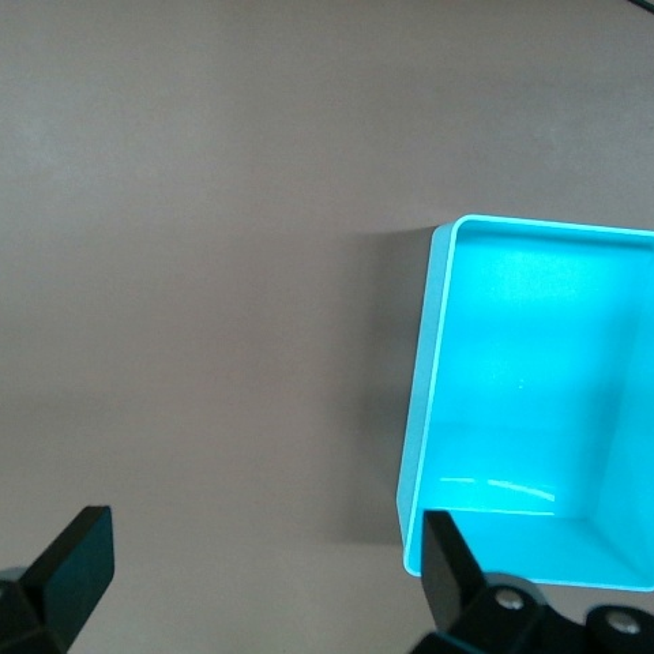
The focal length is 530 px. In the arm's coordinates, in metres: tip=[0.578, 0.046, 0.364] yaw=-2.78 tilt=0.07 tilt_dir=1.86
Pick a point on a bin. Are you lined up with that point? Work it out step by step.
Bin: at (418, 410)
Going straight down, the gripper lands at: (294, 320)
Error right in the picture ≈ 0.113 m
Error up in the picture ≈ -0.074 m
Picture right, in the arm's axes = (cos(yaw), sin(yaw)) = (cos(-2.78), sin(-2.78)) = (-0.935, -0.354)
Picture up, in the arm's axes = (-sin(yaw), cos(yaw)) = (0.354, -0.935)
Move = error right × picture right + error up × picture up = 0.113 × (-0.935, -0.354) + (-0.074) × (0.354, -0.935) = (-0.132, 0.029) m
New position = tip + move = (0.578, 0.046) + (-0.132, 0.029) = (0.446, 0.075) m
Length of the move = √((-0.132)² + 0.029²) = 0.135 m
Lined up (within 0.02 m)? 0.135 ≥ 0.02, so no
